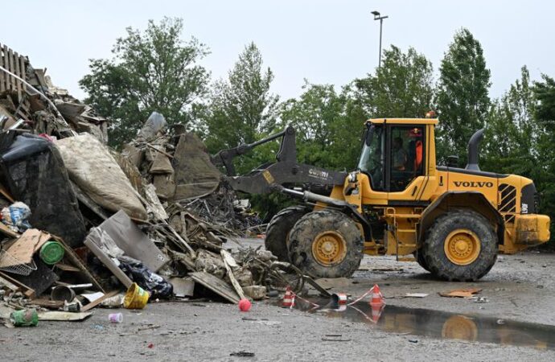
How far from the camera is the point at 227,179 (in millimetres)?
15000

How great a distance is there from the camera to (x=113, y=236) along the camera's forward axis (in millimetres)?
11539

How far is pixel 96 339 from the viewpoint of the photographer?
7.91m

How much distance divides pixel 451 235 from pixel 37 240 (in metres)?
7.51

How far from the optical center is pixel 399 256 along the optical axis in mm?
15805

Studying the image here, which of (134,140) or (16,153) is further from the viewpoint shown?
(134,140)

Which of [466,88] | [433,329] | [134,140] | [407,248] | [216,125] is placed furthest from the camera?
[216,125]

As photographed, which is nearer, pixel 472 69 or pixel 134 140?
pixel 134 140

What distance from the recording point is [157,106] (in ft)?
196

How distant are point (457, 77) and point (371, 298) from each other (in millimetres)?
22549

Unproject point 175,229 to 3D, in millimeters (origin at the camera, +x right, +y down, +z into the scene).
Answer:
(-1826, 873, 14219)

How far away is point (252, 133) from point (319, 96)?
184 inches

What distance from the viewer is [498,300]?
12.4m

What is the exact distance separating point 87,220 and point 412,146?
20.8 feet

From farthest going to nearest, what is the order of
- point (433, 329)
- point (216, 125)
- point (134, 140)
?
point (216, 125) > point (134, 140) > point (433, 329)

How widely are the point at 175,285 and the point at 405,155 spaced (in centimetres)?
562

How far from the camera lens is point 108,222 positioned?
11539 millimetres

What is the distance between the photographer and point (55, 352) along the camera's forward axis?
7152 mm

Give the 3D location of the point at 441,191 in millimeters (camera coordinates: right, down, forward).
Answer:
(3094, 205, 14977)

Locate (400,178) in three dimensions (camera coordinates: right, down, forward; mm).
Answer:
(2320, -53, 14984)

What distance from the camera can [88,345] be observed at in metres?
7.57

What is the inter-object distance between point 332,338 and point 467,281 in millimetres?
6709

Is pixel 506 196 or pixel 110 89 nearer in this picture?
pixel 506 196
